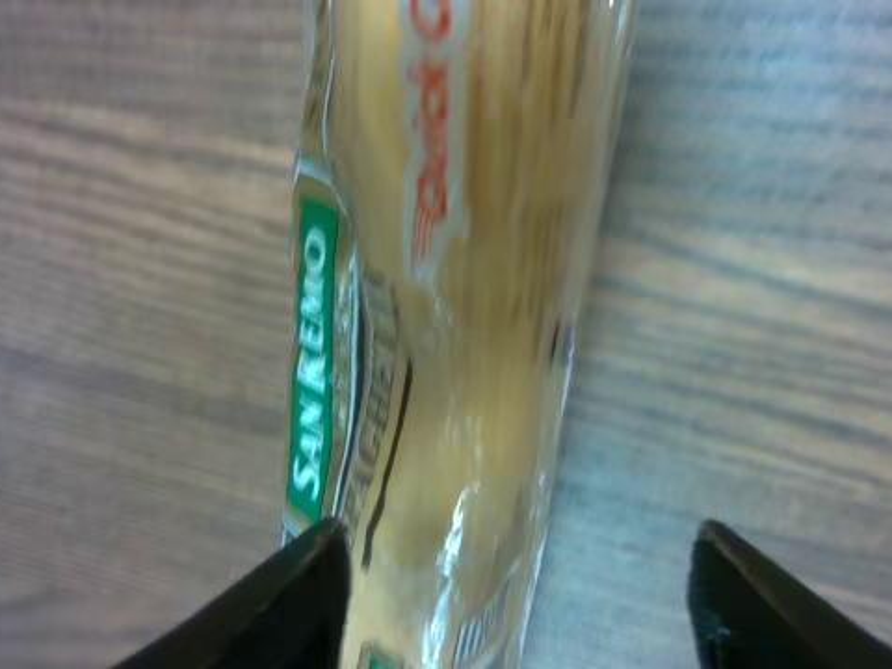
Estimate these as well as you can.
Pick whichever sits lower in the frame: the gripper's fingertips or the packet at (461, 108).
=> The gripper's fingertips.
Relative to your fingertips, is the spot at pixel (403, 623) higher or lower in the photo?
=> Lower.
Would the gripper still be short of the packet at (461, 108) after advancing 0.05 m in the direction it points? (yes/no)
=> No.
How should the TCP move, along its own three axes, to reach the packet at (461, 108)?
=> Left by 0.008 m, then up by 0.064 m, then forward by 0.022 m.
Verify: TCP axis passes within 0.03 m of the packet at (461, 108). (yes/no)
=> No.
